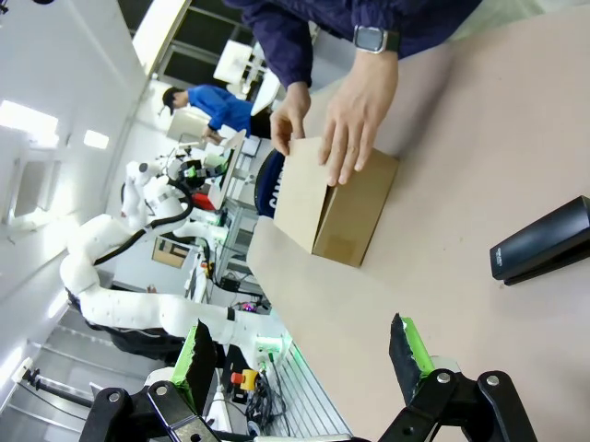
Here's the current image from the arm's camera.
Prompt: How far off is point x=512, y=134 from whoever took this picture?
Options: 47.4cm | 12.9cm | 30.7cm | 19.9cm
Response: 30.7cm

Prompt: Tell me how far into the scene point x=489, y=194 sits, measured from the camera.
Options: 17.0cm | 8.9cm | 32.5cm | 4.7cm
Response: 32.5cm

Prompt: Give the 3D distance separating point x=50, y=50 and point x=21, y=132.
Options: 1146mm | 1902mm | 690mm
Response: 690mm

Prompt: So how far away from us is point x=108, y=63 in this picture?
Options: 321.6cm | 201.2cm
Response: 321.6cm

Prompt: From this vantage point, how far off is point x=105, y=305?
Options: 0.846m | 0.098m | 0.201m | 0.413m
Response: 0.846m

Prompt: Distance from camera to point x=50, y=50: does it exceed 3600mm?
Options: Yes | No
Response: No

